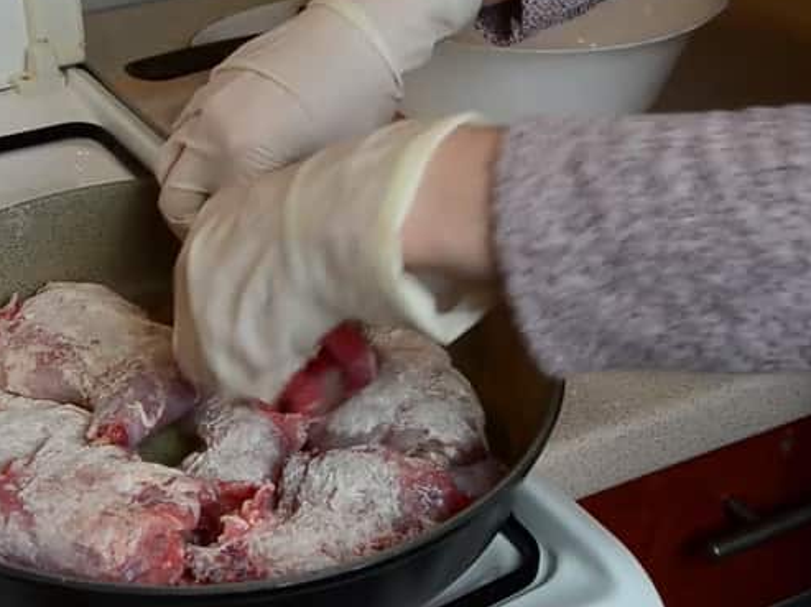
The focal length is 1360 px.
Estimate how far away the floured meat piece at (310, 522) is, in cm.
49.8
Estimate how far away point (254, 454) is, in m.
0.55
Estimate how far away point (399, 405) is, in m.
0.56
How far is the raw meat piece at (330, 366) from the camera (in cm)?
58.3
